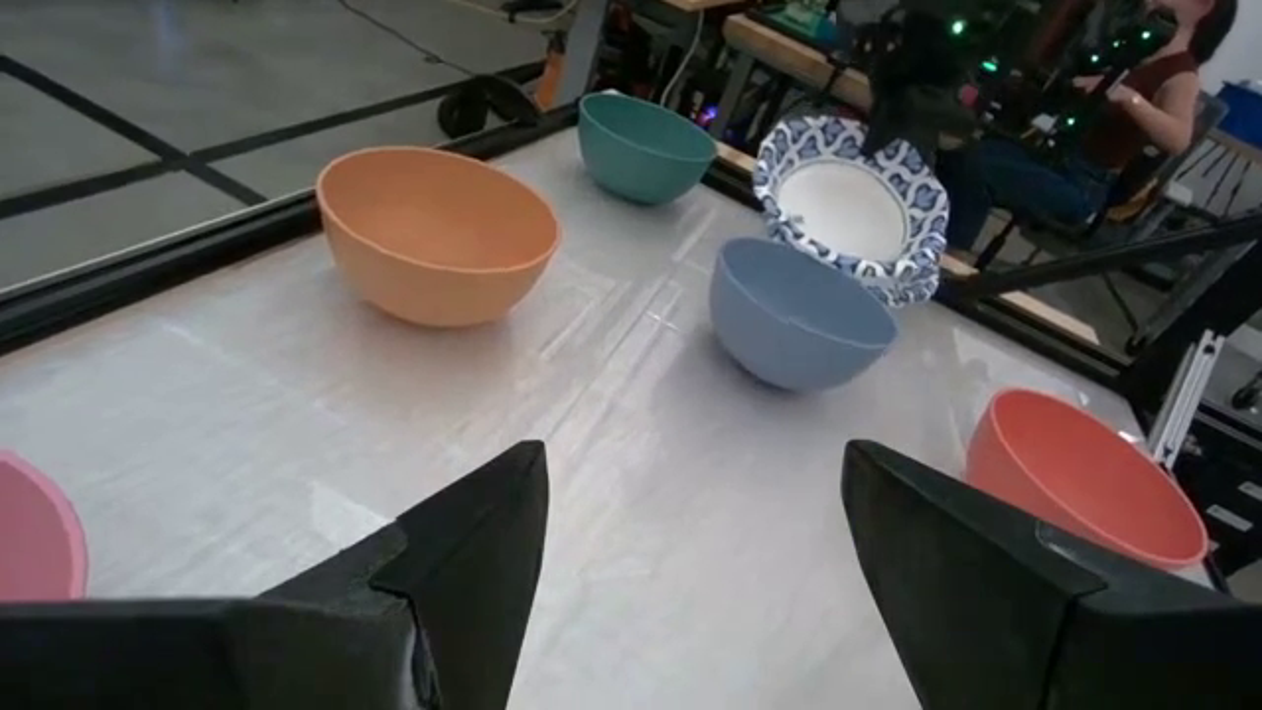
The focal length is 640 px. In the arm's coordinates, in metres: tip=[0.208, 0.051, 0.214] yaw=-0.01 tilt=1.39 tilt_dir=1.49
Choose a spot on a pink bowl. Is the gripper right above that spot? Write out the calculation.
Pink bowl: at (42, 531)
Where the gripper would land: below the image
Error right in the image ≈ -0.165 m
Error up in the image ≈ 0.063 m
Image right, in the arm's axes = (cos(yaw), sin(yaw)) = (cos(-0.01), sin(-0.01)) = (1.000, -0.010)
Image up, in the arm's axes = (-sin(yaw), cos(yaw)) = (0.010, 1.000)
Move = error right × image right + error up × image up = -0.165 × (1.000, -0.010) + 0.063 × (0.010, 1.000) = (-0.164, 0.065) m
Goal = tip + move = (0.208, 0.051) + (-0.164, 0.065) = (0.044, 0.116) m
Length of the move = √((-0.164)² + 0.065²) = 0.176 m
Lined up (within 0.02 m)? 0.176 ≥ 0.02, so no
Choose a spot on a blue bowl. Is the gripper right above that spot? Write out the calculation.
Blue bowl: at (813, 346)
Where the gripper would land: below the image
Error right in the image ≈ 0.145 m
Error up in the image ≈ 0.284 m
Image right, in the arm's axes = (cos(yaw), sin(yaw)) = (cos(-0.01), sin(-0.01)) = (1.000, -0.010)
Image up, in the arm's axes = (-sin(yaw), cos(yaw)) = (0.010, 1.000)
Move = error right × image right + error up × image up = 0.145 × (1.000, -0.010) + 0.284 × (0.010, 1.000) = (0.148, 0.283) m
Goal = tip + move = (0.208, 0.051) + (0.148, 0.283) = (0.356, 0.334) m
Length of the move = √(0.148² + 0.283²) = 0.319 m
Lined up (within 0.02 m)? 0.319 ≥ 0.02, so no
